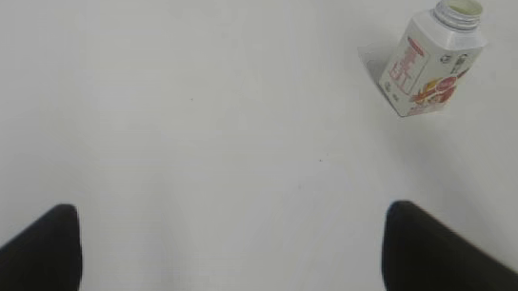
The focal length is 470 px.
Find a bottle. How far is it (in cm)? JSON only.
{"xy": [443, 43], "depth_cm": 39.3}
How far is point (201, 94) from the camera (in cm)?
45.8
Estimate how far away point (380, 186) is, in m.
0.403
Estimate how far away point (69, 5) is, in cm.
53.4
